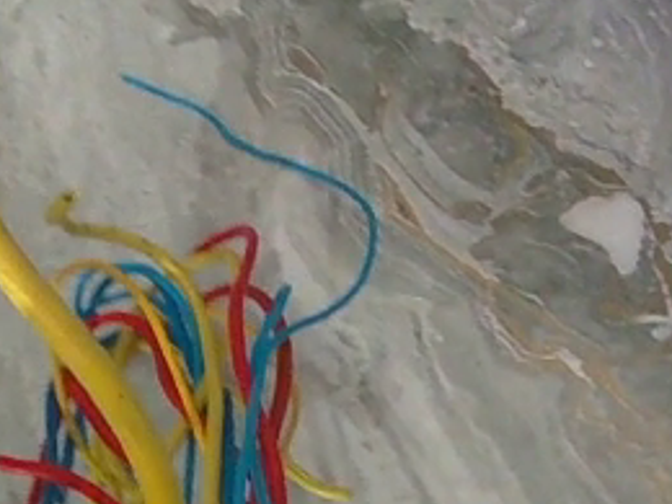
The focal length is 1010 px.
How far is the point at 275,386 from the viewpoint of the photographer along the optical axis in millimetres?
258

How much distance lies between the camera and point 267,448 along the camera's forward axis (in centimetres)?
24.9

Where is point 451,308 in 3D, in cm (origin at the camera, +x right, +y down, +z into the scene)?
(2.8, 1.4, 26.5)

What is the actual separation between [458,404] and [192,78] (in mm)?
121

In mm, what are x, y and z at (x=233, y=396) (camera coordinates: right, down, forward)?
(-26, 36, 252)

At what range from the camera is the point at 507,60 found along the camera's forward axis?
0.945 ft

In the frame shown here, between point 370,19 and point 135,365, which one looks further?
point 370,19

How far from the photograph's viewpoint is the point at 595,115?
279mm

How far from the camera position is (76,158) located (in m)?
0.292

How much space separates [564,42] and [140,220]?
0.127 m

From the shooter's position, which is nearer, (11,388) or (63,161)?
(11,388)

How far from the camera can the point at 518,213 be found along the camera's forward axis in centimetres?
27.2

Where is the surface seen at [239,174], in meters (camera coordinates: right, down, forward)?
(-0.027, -0.022, 0.284)

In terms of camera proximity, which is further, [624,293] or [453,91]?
[453,91]

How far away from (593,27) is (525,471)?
12.3cm

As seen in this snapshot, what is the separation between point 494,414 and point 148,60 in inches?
5.61

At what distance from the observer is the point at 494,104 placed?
284 millimetres

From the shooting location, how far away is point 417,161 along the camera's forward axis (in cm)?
28.0

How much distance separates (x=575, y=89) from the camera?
28.3cm

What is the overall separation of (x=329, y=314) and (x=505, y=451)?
0.054 metres

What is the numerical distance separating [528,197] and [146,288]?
0.104 meters
